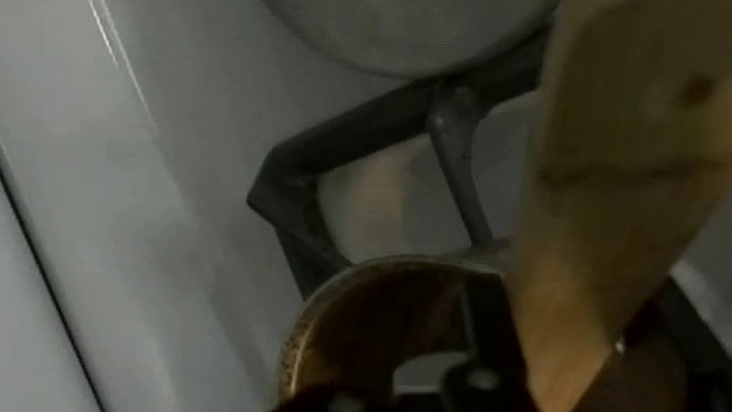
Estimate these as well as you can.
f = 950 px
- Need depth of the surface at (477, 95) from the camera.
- 330 millimetres
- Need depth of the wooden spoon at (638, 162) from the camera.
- 115 millimetres
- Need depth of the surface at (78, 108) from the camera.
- 414 millimetres
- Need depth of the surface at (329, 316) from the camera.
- 304 millimetres
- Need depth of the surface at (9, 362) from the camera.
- 332 millimetres
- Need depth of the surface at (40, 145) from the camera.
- 400 millimetres
